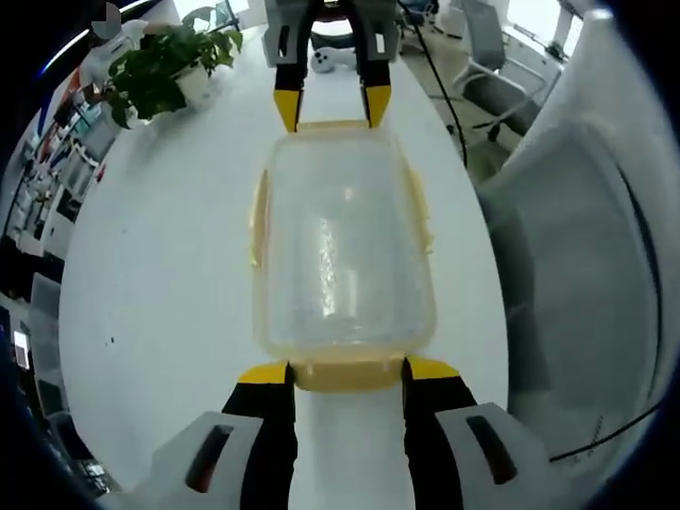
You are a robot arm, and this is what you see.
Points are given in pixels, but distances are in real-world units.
the point at 330,418–the point at 358,262 distance: 0.15 meters.
the container @ 342,250–the point at 444,184 distance: 0.17 meters.
the point at 302,313–the point at 468,114 distance: 1.90 meters.
the point at 341,442–the point at 199,306 distance: 0.22 meters.
the point at 330,418 distance from lens: 0.18 meters.
distance camera to the container @ 342,250: 0.19 meters.
estimated depth of the point at 358,262: 0.19 meters.
lens-to-point at 199,306 distance: 0.22 meters.
